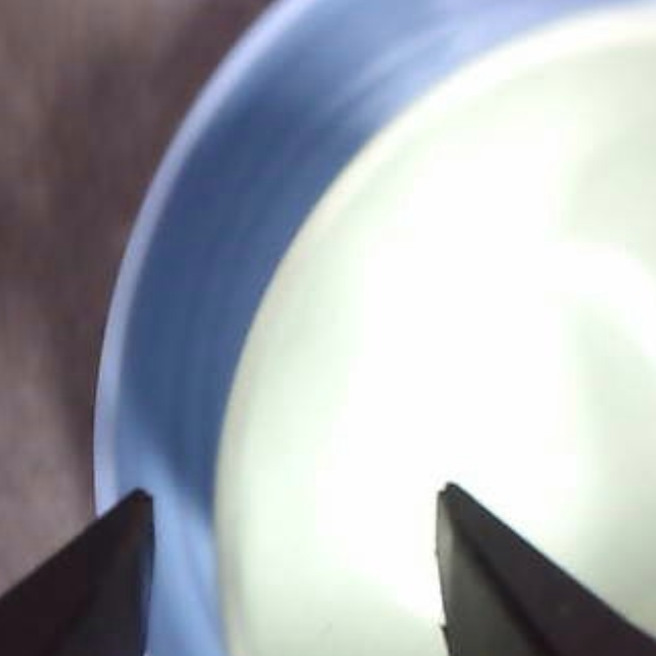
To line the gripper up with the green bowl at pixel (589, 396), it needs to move 6 centimeters right.
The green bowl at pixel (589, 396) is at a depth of 19 centimeters.
